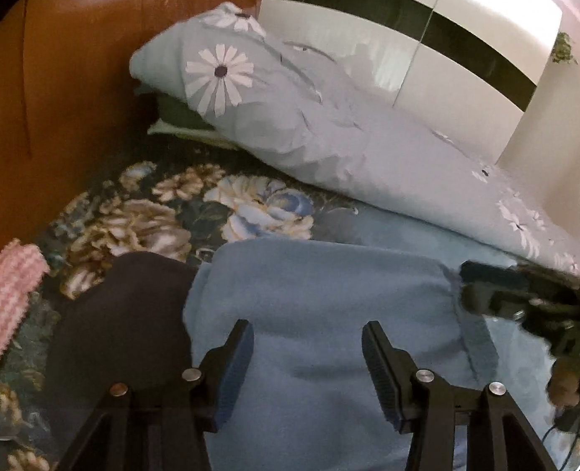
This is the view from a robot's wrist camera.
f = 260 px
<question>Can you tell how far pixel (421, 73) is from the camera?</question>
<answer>128.9 cm</answer>
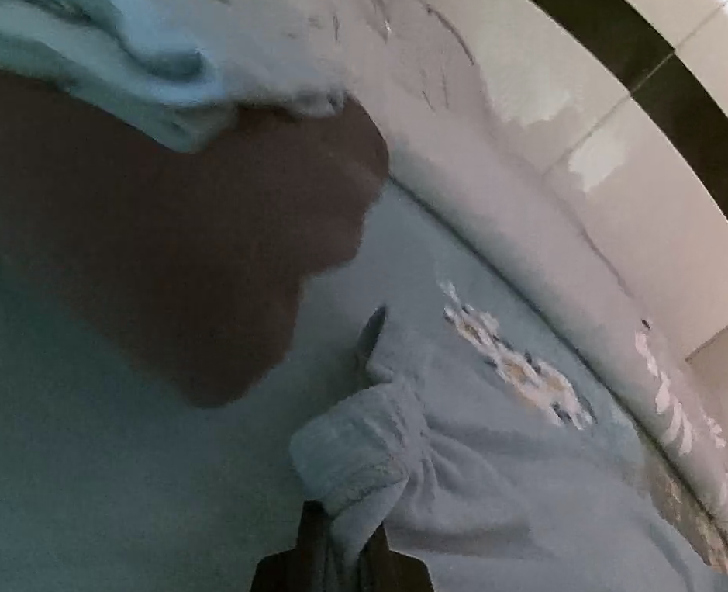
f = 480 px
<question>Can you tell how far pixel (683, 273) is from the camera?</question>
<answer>166.9 cm</answer>
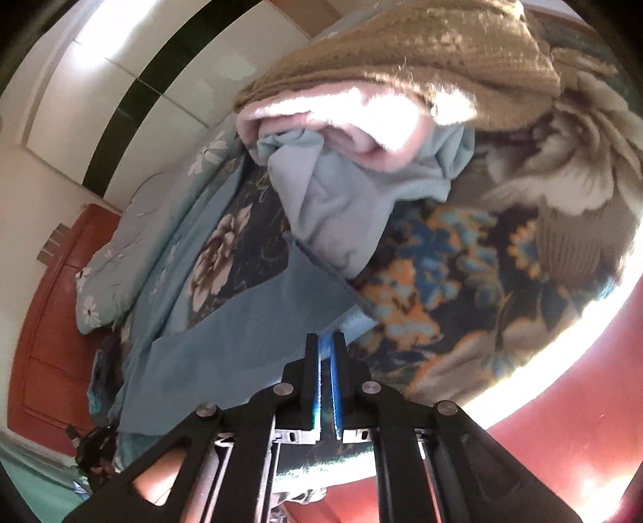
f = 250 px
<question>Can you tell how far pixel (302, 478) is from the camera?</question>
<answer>12.9 cm</answer>
